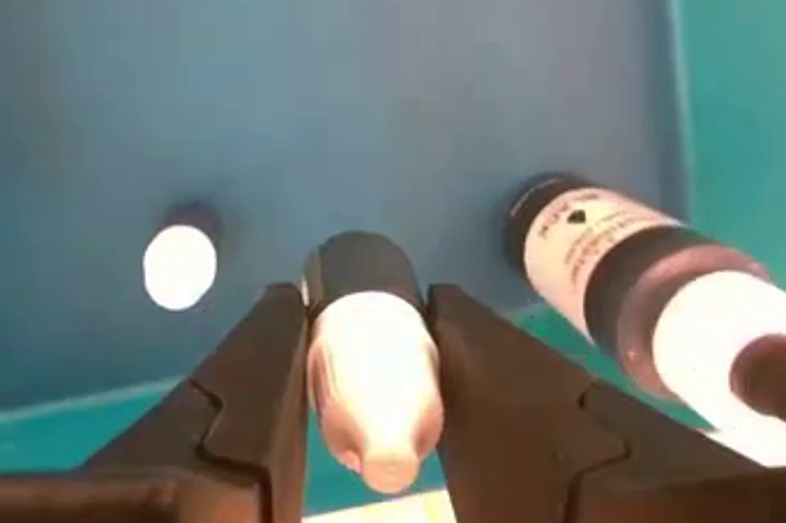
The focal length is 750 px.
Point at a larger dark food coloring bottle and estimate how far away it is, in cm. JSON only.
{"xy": [718, 342], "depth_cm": 13.6}
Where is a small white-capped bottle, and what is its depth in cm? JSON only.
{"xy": [374, 355], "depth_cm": 8.7}
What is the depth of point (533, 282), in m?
0.206
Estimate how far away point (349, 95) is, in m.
0.215
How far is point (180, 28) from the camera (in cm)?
20.8
